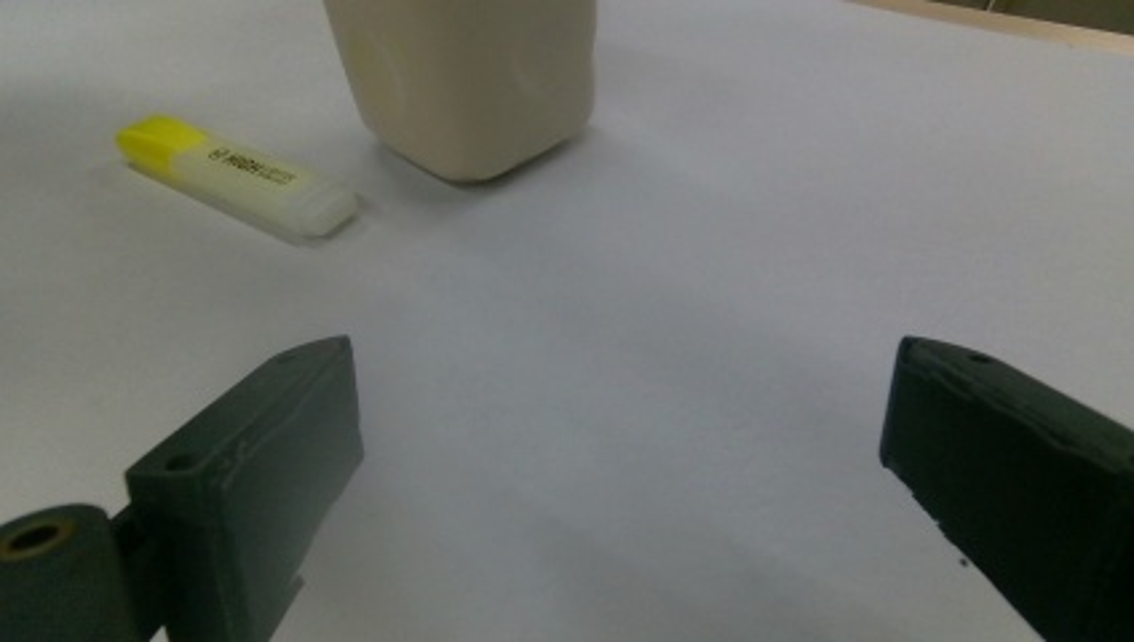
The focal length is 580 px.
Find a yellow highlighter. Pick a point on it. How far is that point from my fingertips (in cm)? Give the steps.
Where the fingertips would meet: pixel (612, 354), depth ≈ 11.2 cm
Yellow highlighter: pixel (258, 185), depth ≈ 20.8 cm
Ahead = object depth - fingertip depth = 20.8 - 11.2 = 9.6 cm
Right of the fingertips ≈ -11.9 cm
Down from the fingertips ≈ -5.5 cm
Distance = √(ahead² + right² + down²) = √(9.6² + (-11.9)² + (-5.5)²) = 16.2 cm
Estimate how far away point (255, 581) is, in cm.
6.4
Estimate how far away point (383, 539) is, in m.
0.131
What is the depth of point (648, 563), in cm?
12.5
